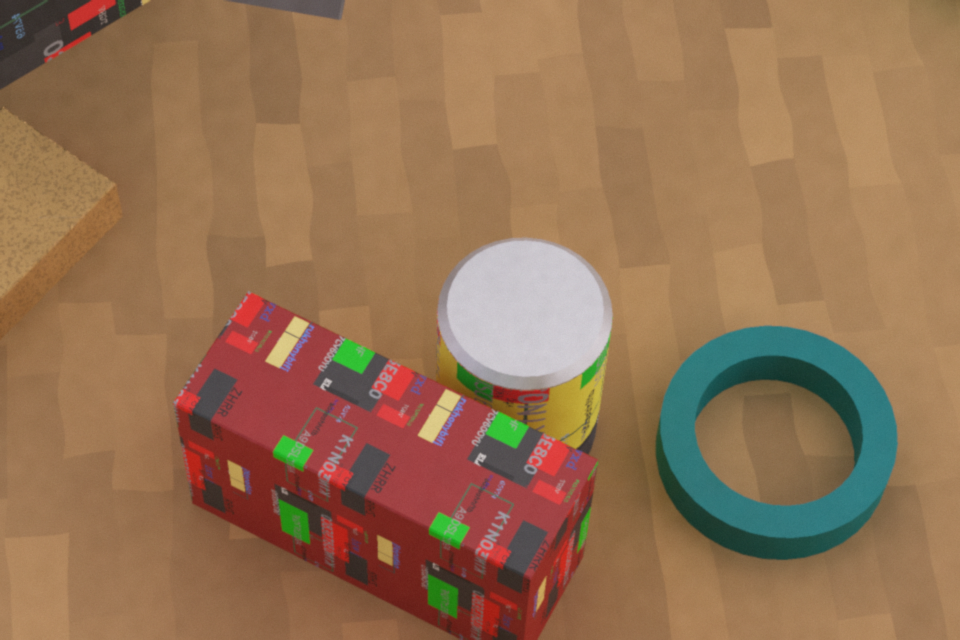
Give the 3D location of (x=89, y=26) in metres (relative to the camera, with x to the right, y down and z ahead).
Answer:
(-0.196, -0.147, 1.188)

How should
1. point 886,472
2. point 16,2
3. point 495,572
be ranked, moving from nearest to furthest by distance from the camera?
point 495,572 → point 886,472 → point 16,2

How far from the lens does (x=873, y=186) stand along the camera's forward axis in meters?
1.162

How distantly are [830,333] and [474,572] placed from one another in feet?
0.808

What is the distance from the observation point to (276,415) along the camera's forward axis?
0.980 meters

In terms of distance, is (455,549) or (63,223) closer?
(455,549)

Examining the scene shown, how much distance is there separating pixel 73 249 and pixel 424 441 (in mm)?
236

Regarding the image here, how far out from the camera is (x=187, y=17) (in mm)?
1202

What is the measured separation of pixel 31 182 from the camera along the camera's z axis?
1116 millimetres

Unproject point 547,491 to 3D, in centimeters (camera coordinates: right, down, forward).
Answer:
(2.8, 7.0, 96.6)

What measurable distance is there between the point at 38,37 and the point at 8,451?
0.713ft

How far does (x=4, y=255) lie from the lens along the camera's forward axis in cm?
109.5

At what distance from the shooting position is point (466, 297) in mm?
998

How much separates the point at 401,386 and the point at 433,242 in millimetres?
166

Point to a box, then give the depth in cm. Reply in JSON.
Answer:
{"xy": [383, 475], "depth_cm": 96.7}

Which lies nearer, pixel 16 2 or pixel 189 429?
pixel 189 429

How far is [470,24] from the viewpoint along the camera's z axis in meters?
1.205

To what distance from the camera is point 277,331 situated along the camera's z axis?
99.9 cm
